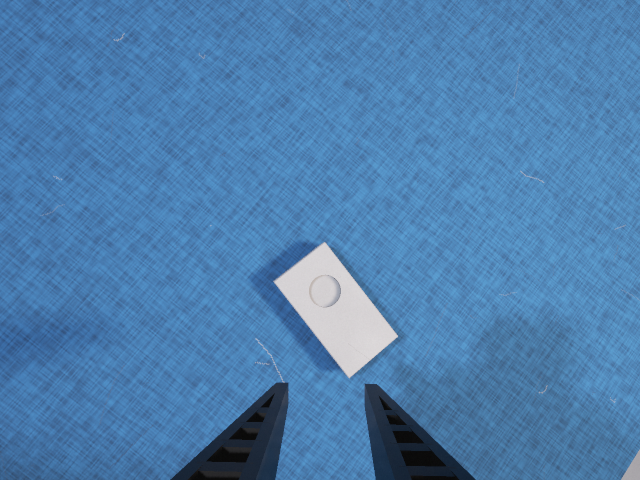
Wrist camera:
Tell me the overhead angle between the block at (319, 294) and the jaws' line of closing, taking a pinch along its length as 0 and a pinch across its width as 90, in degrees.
51

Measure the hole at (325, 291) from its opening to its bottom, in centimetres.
0.4

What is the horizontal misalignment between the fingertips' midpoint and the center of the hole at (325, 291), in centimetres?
2.8

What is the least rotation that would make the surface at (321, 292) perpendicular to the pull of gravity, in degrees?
0

